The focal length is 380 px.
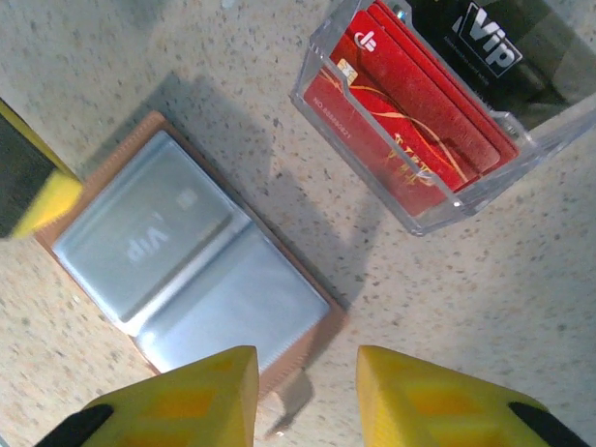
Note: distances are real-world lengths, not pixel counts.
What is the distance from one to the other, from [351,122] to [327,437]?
17.4 centimetres

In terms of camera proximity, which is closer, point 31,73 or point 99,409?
point 99,409

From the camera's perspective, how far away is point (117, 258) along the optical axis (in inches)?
8.22

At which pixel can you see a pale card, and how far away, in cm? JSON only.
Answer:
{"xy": [144, 243], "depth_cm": 20.7}

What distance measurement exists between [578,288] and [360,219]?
0.396ft

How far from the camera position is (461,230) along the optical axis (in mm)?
202

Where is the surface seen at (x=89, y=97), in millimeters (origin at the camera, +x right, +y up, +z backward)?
(-121, 74, -220)

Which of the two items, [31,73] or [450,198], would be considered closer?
[450,198]

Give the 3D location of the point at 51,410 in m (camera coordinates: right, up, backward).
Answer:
(-0.150, -0.114, -0.229)

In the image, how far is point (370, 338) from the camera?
20.9 centimetres

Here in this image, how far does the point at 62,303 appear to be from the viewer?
0.226 meters

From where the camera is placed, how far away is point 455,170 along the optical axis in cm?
16.7

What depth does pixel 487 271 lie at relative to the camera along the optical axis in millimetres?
202

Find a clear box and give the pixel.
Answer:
[431, 172]

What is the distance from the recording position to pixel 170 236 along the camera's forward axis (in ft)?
0.673

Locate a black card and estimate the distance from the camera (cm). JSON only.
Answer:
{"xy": [489, 46], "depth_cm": 15.3}

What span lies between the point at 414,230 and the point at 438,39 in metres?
0.094

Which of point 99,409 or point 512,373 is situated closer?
point 99,409

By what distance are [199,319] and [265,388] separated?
0.172ft

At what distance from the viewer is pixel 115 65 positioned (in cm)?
21.8
